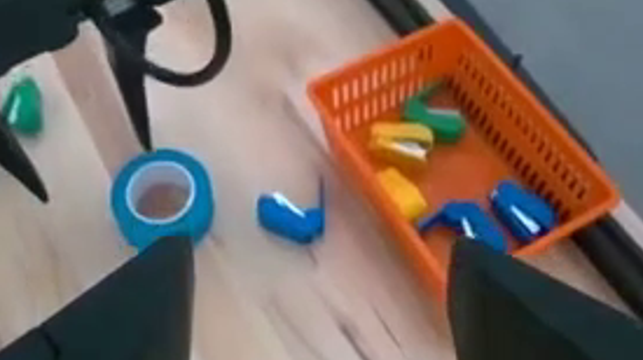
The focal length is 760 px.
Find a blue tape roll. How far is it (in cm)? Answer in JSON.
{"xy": [164, 167], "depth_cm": 46.9}
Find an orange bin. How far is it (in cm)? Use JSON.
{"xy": [517, 146], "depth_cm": 46.4}
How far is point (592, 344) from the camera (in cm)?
7.2
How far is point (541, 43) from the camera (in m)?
1.633
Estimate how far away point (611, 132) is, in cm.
150.0
